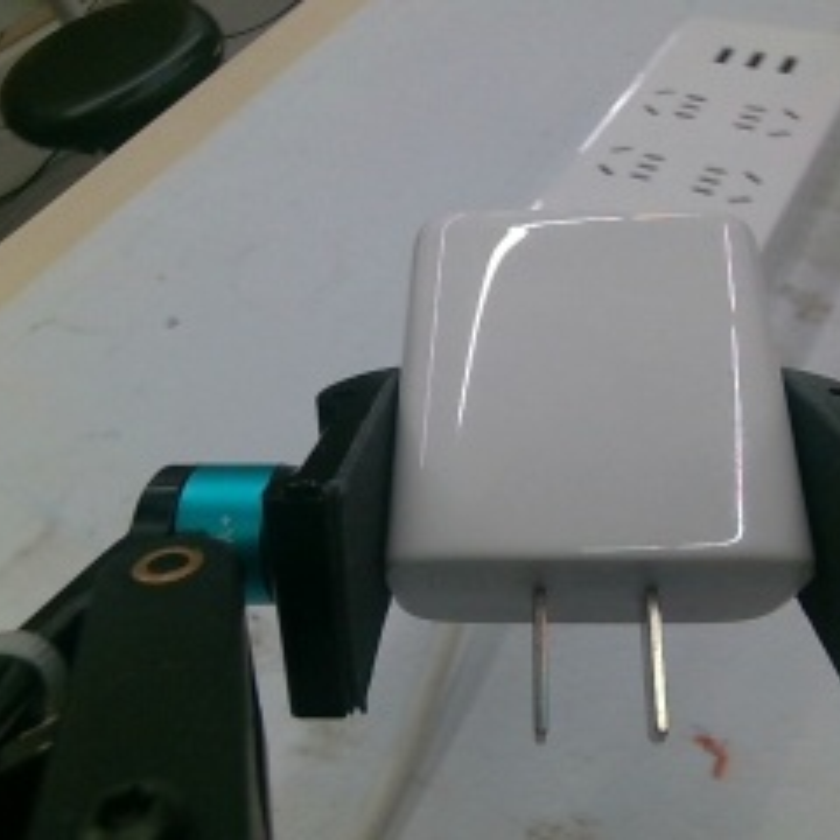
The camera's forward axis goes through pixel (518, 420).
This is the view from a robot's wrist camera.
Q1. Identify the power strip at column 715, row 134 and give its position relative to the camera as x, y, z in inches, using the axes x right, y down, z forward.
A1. (3.1, -4.4, 11.8)

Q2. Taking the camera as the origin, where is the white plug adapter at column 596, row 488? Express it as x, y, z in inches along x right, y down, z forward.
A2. (0.4, 0.3, 3.6)

